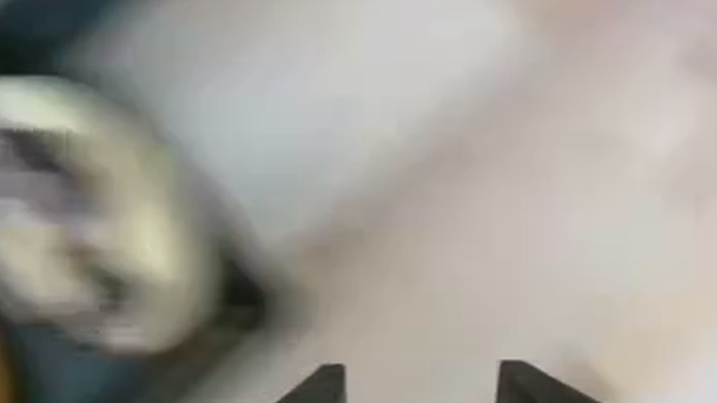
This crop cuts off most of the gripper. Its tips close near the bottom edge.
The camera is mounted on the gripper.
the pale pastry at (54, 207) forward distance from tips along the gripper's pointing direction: 0.063 meters.
